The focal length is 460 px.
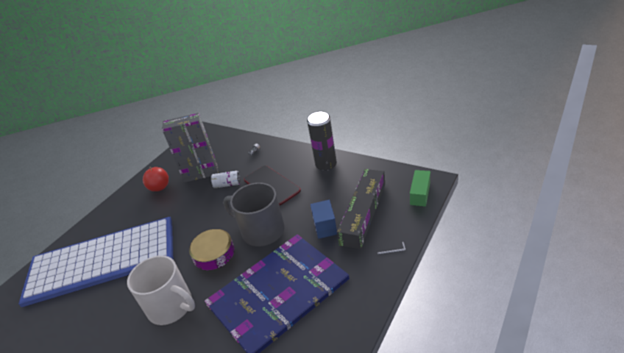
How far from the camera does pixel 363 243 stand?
898mm

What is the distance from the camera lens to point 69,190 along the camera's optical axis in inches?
102.15

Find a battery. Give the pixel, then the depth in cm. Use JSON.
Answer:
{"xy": [225, 179], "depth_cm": 108.2}

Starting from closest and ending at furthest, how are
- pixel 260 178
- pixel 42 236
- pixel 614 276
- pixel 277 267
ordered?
pixel 277 267
pixel 260 178
pixel 614 276
pixel 42 236

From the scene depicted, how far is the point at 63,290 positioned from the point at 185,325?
28.3 centimetres

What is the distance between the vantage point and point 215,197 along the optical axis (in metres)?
1.078

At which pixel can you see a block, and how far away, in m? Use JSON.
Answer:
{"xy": [324, 219], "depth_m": 0.901}

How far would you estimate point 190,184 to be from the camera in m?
1.133

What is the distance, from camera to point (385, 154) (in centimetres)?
241.0

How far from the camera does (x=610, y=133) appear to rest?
2.269 meters

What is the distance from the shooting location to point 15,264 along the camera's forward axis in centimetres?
218.8

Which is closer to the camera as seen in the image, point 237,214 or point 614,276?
point 237,214

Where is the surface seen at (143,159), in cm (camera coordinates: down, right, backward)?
(-9.8, -99.9, -272.7)

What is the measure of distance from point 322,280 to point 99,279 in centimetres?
44.9

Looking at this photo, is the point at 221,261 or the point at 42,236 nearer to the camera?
the point at 221,261

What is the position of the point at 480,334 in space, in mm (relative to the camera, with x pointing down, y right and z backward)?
(535, 572, -1562)

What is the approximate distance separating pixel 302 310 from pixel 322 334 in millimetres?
53

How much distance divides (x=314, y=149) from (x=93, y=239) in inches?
20.74

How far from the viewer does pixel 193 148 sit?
3.573ft

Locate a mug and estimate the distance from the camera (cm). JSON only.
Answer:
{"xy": [258, 222], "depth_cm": 89.4}
